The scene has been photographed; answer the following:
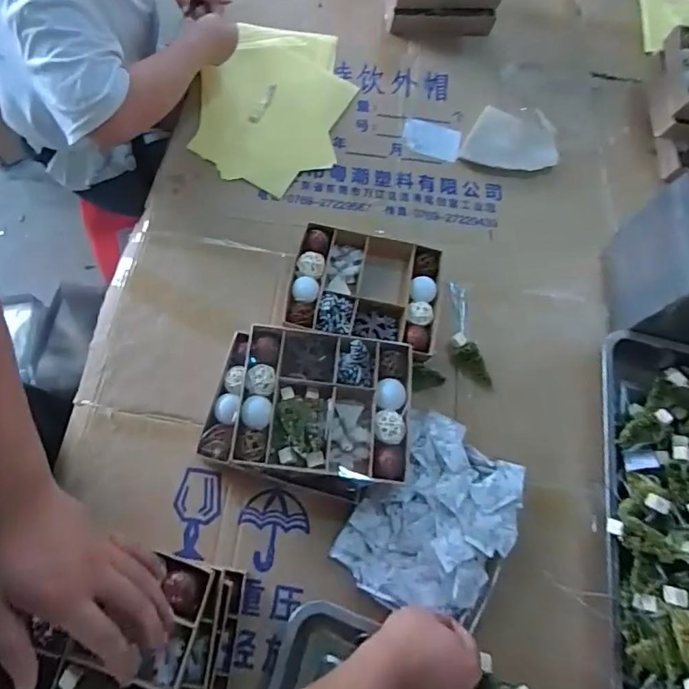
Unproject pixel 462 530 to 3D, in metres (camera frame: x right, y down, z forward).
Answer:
(0.130, 0.205, 0.670)

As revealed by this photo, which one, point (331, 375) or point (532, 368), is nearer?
point (331, 375)

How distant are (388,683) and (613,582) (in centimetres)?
32.6

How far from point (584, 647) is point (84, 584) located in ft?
1.943

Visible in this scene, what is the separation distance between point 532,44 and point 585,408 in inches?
27.48

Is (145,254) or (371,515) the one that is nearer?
(371,515)

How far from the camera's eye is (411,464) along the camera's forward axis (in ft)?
2.279

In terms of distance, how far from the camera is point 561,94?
910mm

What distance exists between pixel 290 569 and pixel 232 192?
0.538 m

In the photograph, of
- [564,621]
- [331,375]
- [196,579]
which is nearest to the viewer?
[196,579]

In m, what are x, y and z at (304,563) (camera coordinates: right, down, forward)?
(-0.054, 0.253, 0.682)

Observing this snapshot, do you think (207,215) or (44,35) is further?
(207,215)

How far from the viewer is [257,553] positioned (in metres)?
0.676

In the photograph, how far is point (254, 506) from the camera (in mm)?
685

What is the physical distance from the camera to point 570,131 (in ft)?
3.005

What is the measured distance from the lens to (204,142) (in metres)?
0.823

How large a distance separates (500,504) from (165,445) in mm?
418

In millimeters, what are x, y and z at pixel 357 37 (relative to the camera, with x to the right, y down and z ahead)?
(25, -597, 924)

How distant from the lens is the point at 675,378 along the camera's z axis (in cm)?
74.9

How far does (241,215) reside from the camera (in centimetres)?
79.7

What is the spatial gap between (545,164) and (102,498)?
83.6 cm

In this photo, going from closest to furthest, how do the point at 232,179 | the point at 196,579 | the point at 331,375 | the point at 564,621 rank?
1. the point at 196,579
2. the point at 331,375
3. the point at 564,621
4. the point at 232,179

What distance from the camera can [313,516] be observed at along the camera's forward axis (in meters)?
0.690
